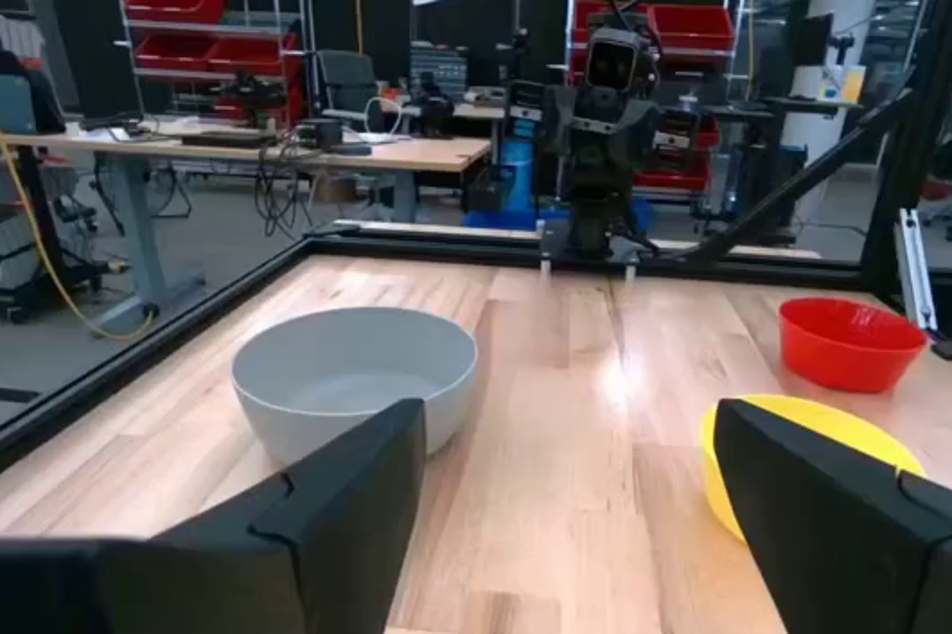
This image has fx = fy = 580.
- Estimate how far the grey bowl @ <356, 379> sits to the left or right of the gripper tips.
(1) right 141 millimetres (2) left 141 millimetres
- 2
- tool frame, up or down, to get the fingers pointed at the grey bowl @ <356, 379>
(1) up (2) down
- 2
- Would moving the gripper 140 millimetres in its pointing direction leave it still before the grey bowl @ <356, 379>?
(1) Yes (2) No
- 1
